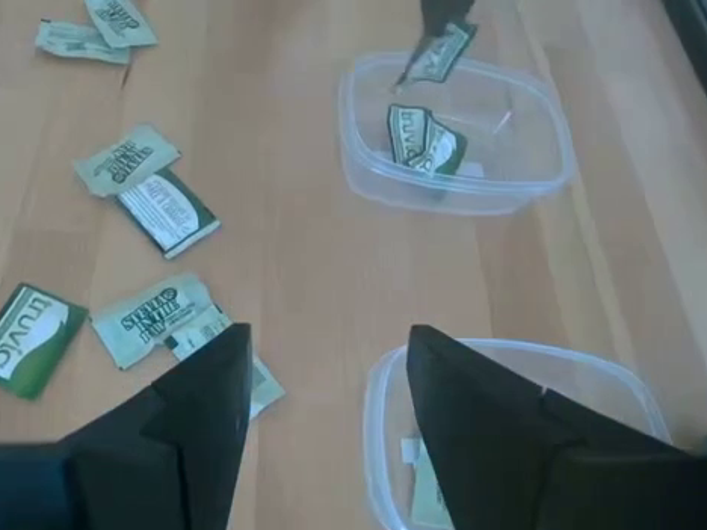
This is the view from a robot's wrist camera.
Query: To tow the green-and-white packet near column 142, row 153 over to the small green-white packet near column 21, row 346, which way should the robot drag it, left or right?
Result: left
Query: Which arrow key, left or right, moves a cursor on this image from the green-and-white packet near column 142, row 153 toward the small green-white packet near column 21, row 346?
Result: left
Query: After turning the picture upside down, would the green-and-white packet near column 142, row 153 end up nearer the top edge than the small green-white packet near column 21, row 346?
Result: no
